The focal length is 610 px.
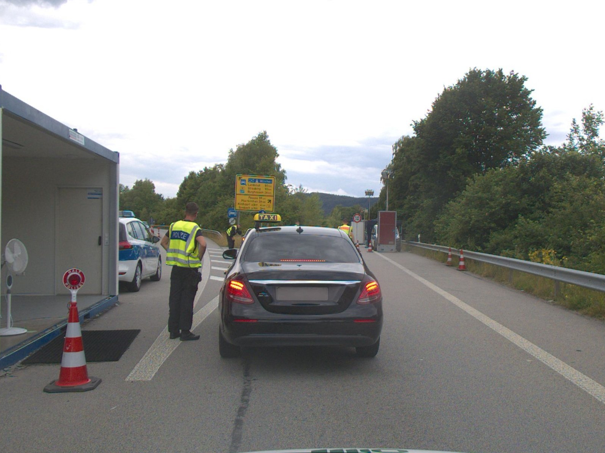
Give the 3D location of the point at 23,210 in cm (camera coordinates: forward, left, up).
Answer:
(1184, 530, 29)

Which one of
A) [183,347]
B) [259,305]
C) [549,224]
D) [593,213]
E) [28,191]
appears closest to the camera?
[259,305]

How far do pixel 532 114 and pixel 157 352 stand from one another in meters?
40.9

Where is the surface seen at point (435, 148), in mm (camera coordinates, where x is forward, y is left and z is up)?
(42484, -9344, 5249)

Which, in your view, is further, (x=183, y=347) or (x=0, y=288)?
(x=183, y=347)

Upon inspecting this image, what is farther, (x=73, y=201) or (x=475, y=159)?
(x=475, y=159)

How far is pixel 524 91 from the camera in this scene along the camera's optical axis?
137 feet

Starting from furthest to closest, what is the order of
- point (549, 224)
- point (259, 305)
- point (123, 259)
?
point (549, 224)
point (123, 259)
point (259, 305)

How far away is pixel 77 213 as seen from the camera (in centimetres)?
1200

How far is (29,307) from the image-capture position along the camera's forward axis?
10.3 metres

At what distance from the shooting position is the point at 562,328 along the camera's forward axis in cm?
936

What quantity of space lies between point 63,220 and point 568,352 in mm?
9241

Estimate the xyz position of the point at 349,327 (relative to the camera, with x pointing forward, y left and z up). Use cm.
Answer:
(602, -47, -96)

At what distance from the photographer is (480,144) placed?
39.9 meters

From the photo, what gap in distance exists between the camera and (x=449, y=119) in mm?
40758

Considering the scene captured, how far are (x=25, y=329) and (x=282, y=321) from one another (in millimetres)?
4078

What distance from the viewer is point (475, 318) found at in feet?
33.7

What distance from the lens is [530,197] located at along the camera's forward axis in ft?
77.0

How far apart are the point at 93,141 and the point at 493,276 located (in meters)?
13.9

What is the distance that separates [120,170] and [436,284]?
884 centimetres

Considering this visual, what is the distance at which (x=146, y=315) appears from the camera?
10.4m

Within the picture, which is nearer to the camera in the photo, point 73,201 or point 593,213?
point 73,201

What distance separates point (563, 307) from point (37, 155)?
1052 cm
